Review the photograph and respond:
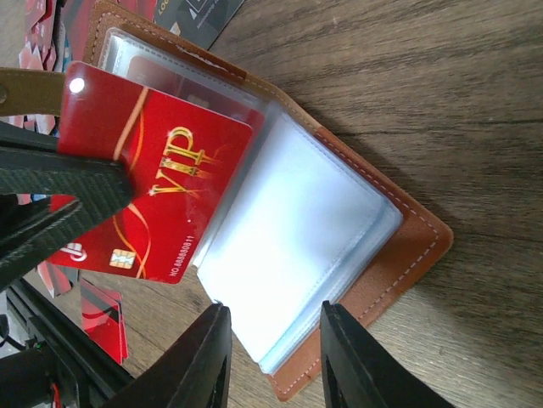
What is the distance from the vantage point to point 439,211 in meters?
0.100

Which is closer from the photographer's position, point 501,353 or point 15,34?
point 501,353

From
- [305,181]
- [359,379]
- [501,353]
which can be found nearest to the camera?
[359,379]

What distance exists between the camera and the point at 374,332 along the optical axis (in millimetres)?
118

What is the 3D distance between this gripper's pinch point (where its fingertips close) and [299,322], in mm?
37

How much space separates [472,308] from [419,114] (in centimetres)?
6.0

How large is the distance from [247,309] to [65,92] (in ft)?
0.351

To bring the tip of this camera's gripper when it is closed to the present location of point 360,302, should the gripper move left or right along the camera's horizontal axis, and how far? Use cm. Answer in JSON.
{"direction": "right", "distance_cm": 3.0}

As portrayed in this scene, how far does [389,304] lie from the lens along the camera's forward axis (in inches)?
4.32

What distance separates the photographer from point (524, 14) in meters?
0.083

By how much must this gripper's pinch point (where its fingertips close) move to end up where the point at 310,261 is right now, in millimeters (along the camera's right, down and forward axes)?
(14, -13, 27)

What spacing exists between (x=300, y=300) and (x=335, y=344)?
0.050 metres

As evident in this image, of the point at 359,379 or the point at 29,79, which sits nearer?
the point at 359,379

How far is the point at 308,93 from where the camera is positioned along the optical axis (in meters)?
0.128

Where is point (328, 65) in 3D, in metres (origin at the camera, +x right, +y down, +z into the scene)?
(0.022, -0.051, 0.121)

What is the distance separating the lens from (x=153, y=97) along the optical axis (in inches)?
3.76

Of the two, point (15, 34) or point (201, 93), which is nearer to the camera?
point (201, 93)

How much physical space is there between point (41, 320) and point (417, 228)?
1.640 feet

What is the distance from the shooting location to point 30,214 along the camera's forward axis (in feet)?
0.401

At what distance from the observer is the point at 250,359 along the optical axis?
0.539ft

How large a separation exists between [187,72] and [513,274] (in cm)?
12.3

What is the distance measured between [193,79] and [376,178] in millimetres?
75

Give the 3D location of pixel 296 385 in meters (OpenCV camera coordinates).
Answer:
(0.011, 0.076, 0.138)

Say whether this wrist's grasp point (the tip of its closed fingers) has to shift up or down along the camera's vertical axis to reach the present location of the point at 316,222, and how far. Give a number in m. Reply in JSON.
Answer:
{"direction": "up", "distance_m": 0.028}

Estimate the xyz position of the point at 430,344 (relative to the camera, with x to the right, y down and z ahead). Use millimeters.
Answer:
(51, 45, 105)

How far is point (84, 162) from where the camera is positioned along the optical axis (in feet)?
0.333

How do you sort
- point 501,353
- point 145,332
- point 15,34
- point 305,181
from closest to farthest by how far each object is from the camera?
point 501,353
point 305,181
point 145,332
point 15,34
